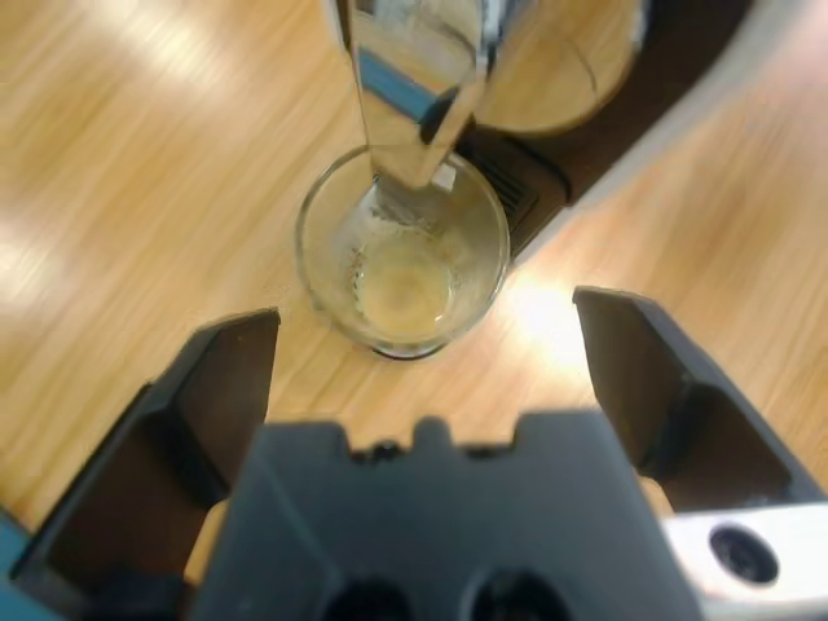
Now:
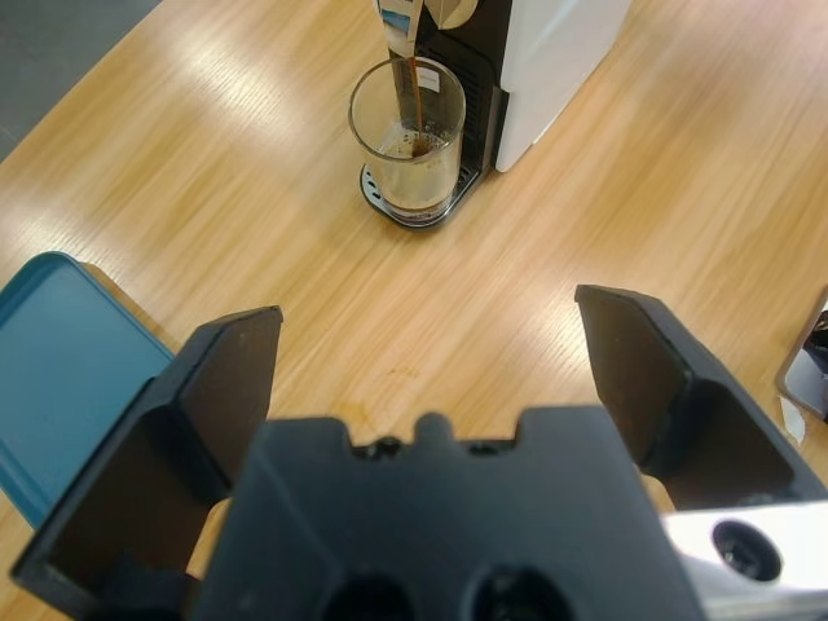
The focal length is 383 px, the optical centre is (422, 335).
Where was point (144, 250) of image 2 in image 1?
out of view
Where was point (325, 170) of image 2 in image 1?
[260, 250]
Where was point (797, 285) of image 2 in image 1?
out of view
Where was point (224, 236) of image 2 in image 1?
[105, 357]
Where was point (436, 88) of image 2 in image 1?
[449, 184]
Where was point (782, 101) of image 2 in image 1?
out of view
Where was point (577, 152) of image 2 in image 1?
[619, 227]
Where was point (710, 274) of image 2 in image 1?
[780, 401]
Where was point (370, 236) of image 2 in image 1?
[334, 354]
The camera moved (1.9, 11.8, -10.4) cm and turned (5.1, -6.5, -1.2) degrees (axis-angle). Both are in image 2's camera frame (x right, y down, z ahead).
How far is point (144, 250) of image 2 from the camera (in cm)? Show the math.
Match in image 1: out of view, so can't triangulate
Estimated depth ≈ 34.2 cm
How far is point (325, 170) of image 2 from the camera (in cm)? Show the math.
Match in image 1: (260, 250)
Lens distortion: small
Corrected for the turn = (260, 250) rotated by (-5.1, 6.5, 1.2) degrees = (312, 285)
Disparity in y = 285 − 170 = 115 px
Pixels from centre = 285 − 335 = -50 px
Depth = (focal length × move down − pixels from centre × move ahead) ÷ disparity = (383 × 11.8 − (-50) × (-10.4)) ÷ 115 = (4519.4 − 520) ÷ 115 = 3999.4 ÷ 115 = 34.8 cm
